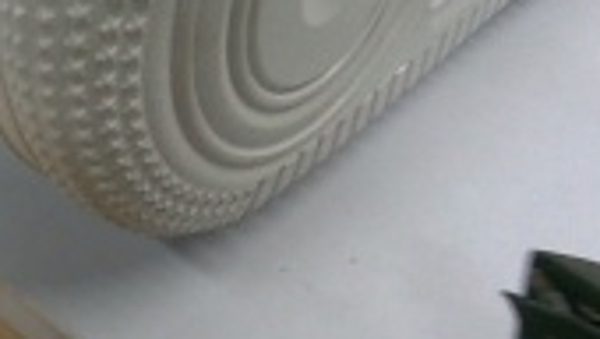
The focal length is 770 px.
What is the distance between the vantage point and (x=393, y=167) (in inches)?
6.17

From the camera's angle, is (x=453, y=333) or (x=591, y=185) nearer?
(x=453, y=333)

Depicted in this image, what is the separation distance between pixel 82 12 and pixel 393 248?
0.275 feet

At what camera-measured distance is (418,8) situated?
0.137m

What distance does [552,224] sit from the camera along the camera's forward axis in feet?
0.510

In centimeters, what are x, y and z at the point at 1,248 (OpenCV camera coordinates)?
(-5.3, 1.4, 13.0)

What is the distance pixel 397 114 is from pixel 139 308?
0.068 m

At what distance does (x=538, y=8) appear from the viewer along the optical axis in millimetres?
191

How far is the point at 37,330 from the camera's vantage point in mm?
131

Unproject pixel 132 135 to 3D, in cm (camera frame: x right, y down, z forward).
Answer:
(-2.1, -0.4, 9.3)

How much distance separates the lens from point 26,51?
3.21 inches

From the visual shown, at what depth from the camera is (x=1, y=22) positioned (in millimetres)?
81

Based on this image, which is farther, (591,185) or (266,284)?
(591,185)

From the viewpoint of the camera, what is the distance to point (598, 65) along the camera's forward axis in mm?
183

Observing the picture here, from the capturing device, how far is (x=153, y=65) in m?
0.088

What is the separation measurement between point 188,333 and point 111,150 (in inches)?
1.83

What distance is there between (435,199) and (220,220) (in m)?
0.049

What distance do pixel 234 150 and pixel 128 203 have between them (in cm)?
1.8

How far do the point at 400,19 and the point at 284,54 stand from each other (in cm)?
3.2

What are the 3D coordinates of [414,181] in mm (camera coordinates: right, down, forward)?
(21, 3, 156)
